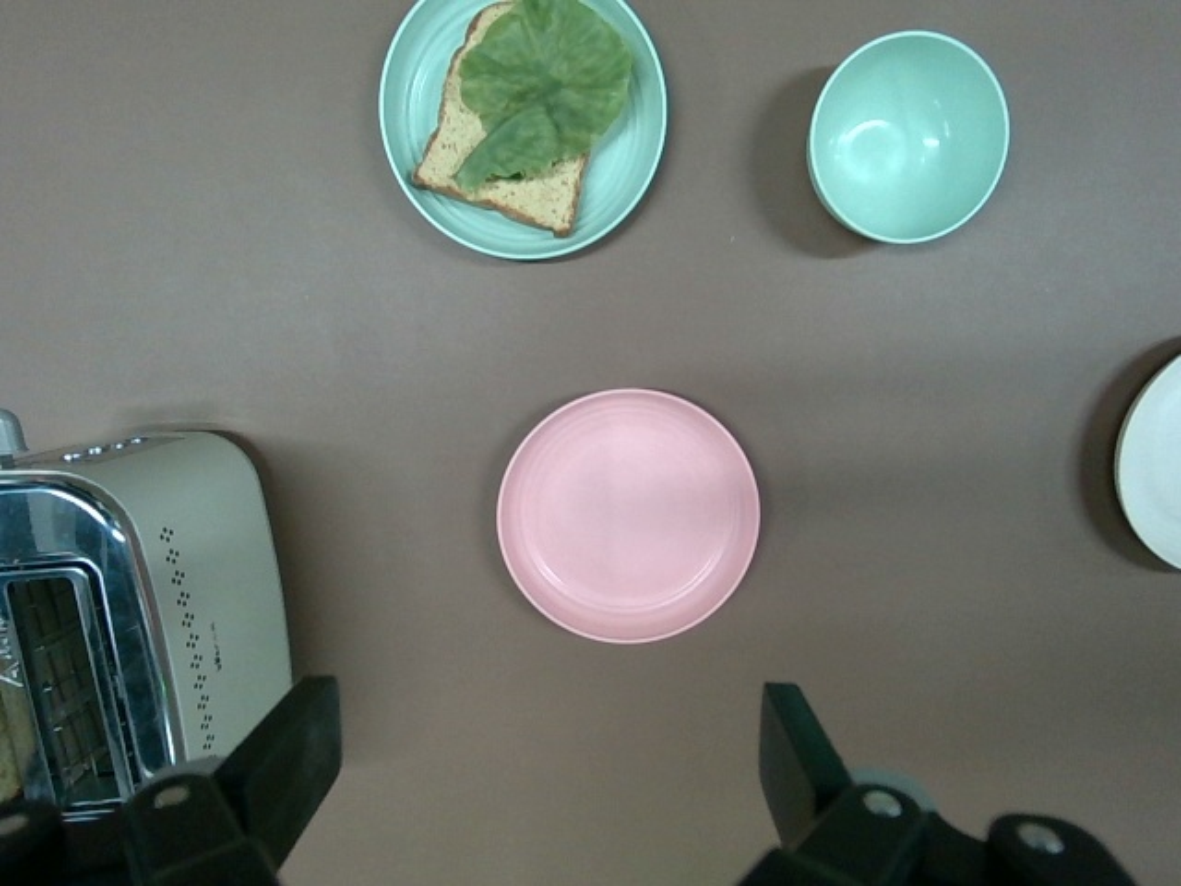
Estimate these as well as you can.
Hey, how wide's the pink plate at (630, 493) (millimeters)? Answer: 199
